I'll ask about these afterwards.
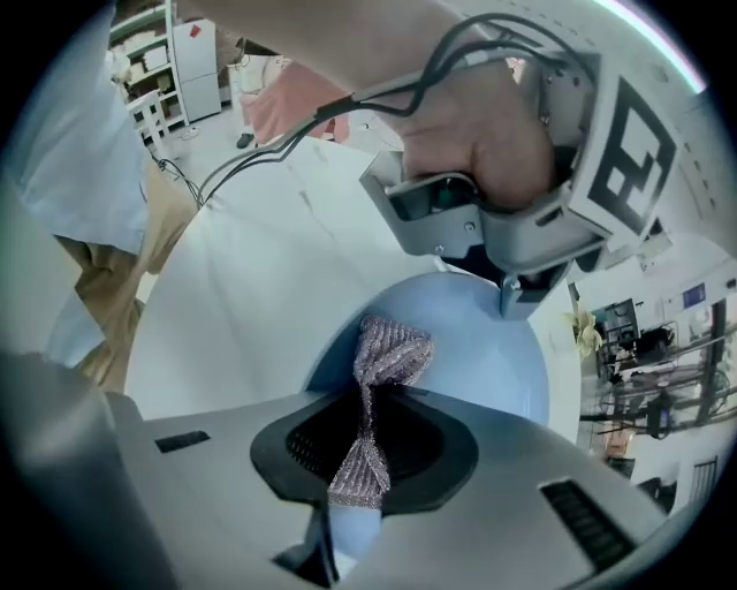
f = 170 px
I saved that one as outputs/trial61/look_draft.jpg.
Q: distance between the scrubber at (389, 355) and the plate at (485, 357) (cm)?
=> 10.6 cm.
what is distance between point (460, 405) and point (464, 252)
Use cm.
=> 7.7 cm.
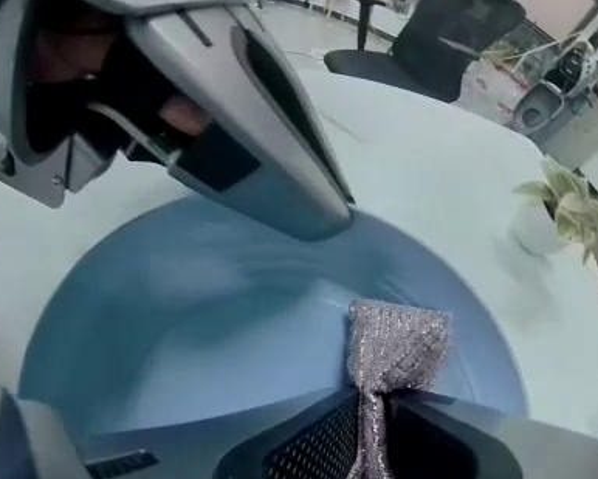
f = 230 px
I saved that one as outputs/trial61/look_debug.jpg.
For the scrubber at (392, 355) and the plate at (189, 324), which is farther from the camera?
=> The plate.
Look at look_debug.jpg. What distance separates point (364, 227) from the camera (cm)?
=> 11.2 cm.
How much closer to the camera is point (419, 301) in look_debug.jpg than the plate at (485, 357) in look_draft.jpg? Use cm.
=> 3.5 cm.
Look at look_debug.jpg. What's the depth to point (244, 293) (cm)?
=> 12.6 cm.
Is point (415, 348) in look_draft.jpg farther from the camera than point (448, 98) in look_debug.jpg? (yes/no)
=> No.
